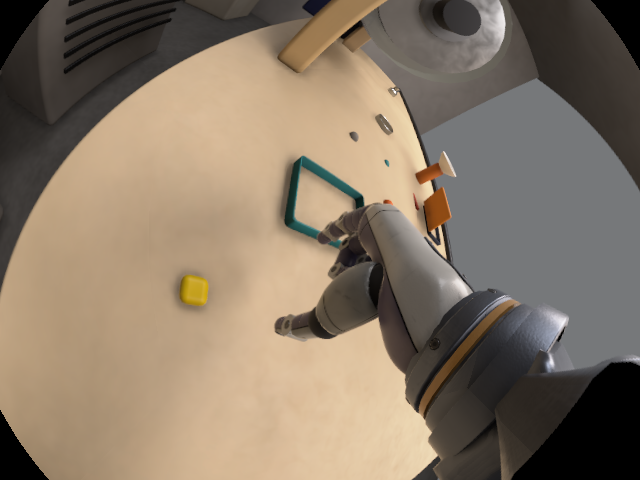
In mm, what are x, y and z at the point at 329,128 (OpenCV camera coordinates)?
(21, -248, 442)

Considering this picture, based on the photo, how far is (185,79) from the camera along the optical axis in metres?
0.22

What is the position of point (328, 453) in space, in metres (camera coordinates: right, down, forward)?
(0.012, 0.297, 0.200)

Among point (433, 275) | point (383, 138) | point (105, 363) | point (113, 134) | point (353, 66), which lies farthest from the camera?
point (353, 66)

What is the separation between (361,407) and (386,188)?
1.615 feet

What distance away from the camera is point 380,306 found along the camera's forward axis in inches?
3.39

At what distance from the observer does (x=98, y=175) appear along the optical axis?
13.0cm

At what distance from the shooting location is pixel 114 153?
14.5 cm

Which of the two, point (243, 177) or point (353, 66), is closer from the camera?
point (243, 177)

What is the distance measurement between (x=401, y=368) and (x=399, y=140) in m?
0.94

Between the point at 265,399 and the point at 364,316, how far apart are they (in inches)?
7.05

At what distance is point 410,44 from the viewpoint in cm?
43.4

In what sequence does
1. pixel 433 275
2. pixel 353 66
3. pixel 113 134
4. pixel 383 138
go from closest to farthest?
pixel 433 275 → pixel 113 134 → pixel 383 138 → pixel 353 66

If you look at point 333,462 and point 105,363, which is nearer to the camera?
point 105,363

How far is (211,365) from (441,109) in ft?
15.68

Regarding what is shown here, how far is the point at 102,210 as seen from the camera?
0.429 ft

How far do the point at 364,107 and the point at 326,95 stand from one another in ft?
0.79

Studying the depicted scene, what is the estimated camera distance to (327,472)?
184 mm

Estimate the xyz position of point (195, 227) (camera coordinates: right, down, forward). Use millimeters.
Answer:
(-127, -13, 198)

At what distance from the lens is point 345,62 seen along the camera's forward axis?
79.3 cm

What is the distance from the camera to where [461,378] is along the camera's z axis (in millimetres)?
42

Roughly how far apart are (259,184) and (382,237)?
209 mm

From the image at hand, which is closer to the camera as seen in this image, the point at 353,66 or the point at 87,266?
the point at 87,266
